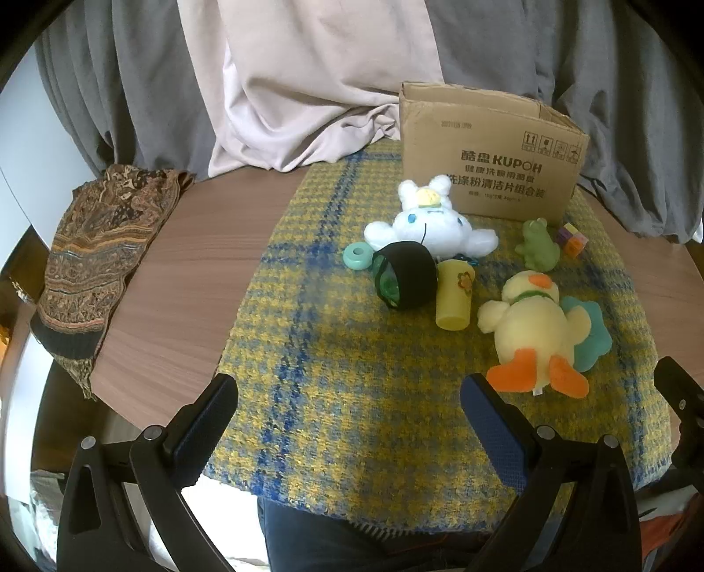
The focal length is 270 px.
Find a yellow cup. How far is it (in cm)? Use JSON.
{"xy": [456, 295], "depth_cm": 22.4}
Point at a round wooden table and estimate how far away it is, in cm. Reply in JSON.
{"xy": [185, 273], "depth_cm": 34.7}
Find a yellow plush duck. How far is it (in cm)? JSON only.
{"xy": [535, 326], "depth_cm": 16.3}
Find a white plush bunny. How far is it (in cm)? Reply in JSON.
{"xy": [431, 225], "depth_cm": 25.0}
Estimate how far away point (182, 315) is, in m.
0.300
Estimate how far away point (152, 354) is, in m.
0.272
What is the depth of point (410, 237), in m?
0.259
